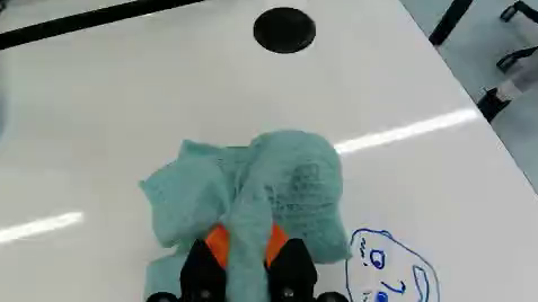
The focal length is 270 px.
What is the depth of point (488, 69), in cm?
137.5
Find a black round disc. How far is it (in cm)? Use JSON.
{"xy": [283, 29], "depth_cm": 39.1}
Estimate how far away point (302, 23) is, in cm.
39.4
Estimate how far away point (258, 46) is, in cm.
38.3
